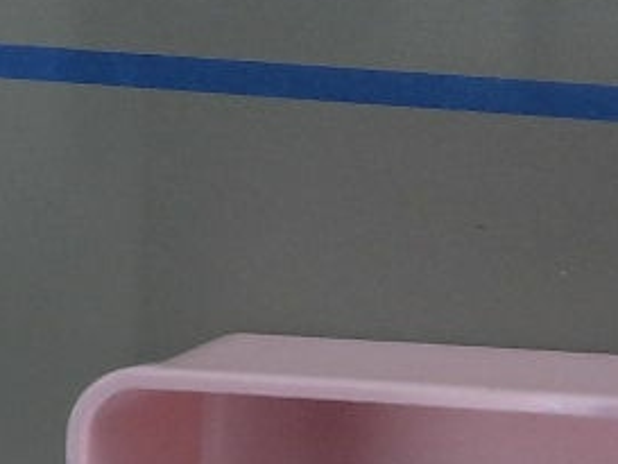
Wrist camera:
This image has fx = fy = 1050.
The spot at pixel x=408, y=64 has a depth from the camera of 0.309 m.
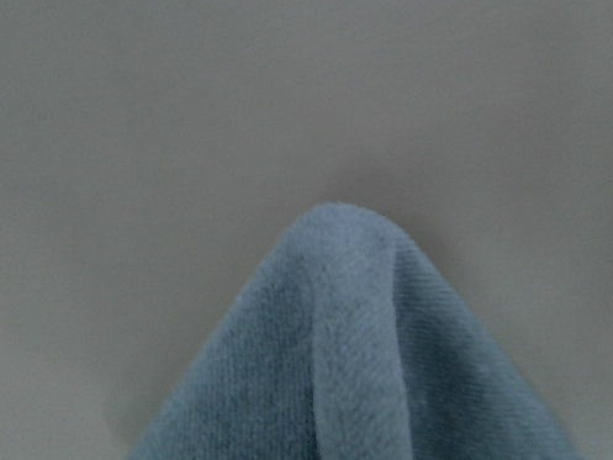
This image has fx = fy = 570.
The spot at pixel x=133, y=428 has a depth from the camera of 0.189 m.
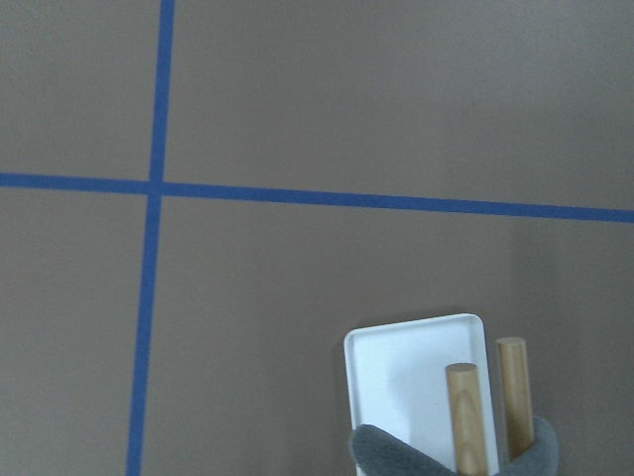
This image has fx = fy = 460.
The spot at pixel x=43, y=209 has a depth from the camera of 0.332 m.
